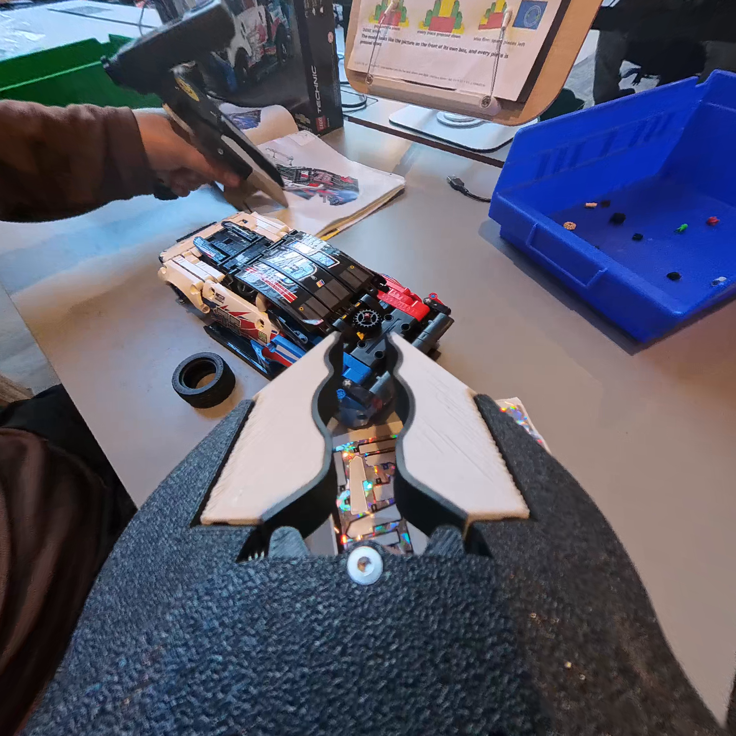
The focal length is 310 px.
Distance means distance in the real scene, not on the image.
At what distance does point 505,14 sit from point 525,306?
0.372 meters

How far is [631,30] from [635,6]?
0.063 meters

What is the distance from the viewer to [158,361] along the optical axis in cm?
28.7

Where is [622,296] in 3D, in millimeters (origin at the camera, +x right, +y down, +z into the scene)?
(206, -58, 250)

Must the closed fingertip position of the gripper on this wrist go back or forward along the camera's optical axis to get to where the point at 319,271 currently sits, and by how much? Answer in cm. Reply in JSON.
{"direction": "forward", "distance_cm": 8.8}

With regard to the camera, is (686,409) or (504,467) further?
(686,409)

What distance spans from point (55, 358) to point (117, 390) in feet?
0.289

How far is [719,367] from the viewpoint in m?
0.252

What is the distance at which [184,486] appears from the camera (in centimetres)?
6.9

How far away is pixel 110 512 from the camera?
0.320 meters

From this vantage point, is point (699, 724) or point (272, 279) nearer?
point (699, 724)

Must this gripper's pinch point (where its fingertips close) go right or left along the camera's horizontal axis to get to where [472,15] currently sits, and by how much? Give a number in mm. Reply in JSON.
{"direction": "right", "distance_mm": 134}

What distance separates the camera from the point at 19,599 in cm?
23.2

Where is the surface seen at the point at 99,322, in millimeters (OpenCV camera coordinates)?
(-279, -47, 320)

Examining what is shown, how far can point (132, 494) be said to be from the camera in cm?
22.1

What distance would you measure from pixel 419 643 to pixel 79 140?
1.566ft

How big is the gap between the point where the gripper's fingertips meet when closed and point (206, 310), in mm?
199

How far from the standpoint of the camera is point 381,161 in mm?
486

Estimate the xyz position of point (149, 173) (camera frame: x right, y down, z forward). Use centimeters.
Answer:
(-25.2, -22.5, 35.7)

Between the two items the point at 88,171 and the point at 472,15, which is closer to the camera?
the point at 88,171

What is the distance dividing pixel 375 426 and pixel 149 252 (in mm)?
366

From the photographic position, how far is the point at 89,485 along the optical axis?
0.322m

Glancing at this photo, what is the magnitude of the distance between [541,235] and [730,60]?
1855 millimetres

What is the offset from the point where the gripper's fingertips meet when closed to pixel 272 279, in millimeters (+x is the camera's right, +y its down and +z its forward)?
(-72, -54, 83)

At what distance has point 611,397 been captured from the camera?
0.796ft

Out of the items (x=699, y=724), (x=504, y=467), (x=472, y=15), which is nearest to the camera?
(x=699, y=724)

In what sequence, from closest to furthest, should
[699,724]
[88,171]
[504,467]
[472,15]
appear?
[699,724]
[504,467]
[88,171]
[472,15]
